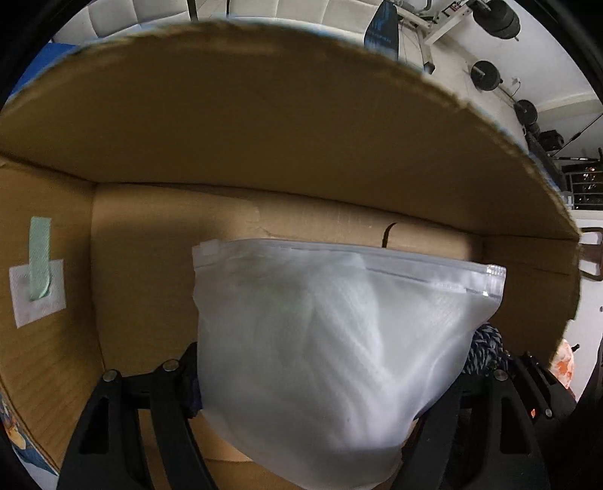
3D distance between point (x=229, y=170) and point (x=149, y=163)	0.04 m
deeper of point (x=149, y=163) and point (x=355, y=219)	point (x=355, y=219)
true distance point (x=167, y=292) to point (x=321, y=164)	0.12 m
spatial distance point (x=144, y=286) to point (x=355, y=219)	0.14 m
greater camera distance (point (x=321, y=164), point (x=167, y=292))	point (x=167, y=292)
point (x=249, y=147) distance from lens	0.07 m
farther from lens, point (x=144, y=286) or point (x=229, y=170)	point (x=144, y=286)
